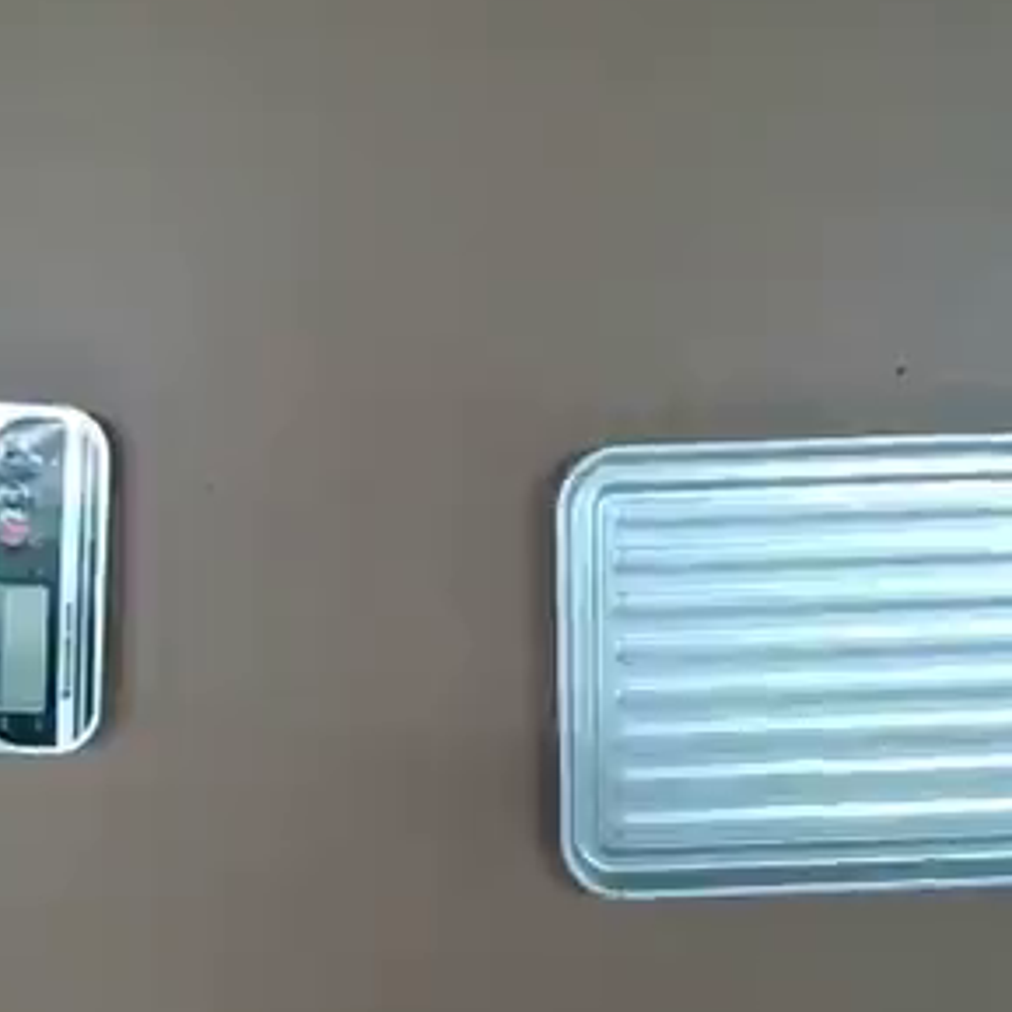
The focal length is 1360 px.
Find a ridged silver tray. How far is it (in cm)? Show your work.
Position in the image: (859, 660)
Edges: (852, 439), (863, 887)
Apparent size = sqrt((863 - 852)^2 + (887 - 439)^2) = 448 px
True size ≈ 19.8 cm
Distance from the camera = focal length * true size / apparent size = 1360 * 19.8 / 448 = 60.1 cm
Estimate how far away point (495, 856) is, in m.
0.61
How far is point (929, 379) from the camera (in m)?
0.58
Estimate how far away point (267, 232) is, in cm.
57.5
